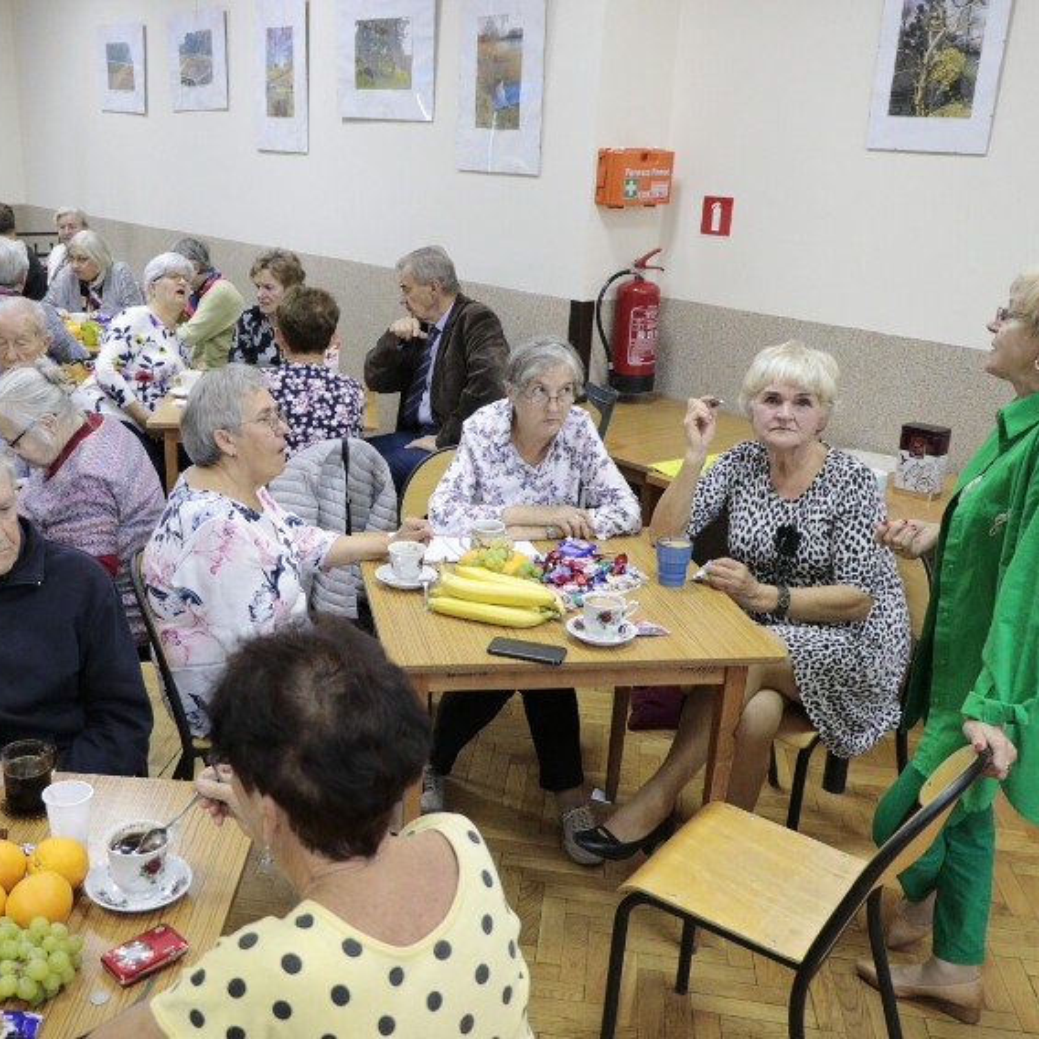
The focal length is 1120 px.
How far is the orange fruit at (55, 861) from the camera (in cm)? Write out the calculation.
Endpoints: (28, 863), (89, 863)
Actual span ≈ 9.0 cm
Span in pixels = 89 − 28 = 61 px
Depth = focal length × actual span / span in pixels = 1120 × 9.0 / 61 = 165.2 cm
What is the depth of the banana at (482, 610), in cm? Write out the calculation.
Endpoints: (427, 605), (548, 620)
Actual span ≈ 28.9 cm
Span in pixels = √((548 − 427)² + (620 − 605)²) = 122 px
Depth = focal length × actual span / span in pixels = 1120 × 28.9 / 122 = 265.3 cm
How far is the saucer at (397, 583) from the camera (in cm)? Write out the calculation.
Endpoints: (372, 574), (438, 575)
Actual span ≈ 16.7 cm
Span in pixels = √((438 − 372)² + (575 − 574)²) = 66 px
Depth = focal length × actual span / span in pixels = 1120 × 16.7 / 66 = 283.4 cm
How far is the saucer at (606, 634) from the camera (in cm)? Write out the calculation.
Endpoints: (564, 627), (638, 634)
Actual span ≈ 17.0 cm
Span in pixels = √((638 − 564)² + (634 − 627)²) = 74 px
Depth = focal length × actual span / span in pixels = 1120 × 17.0 / 74 = 257.3 cm
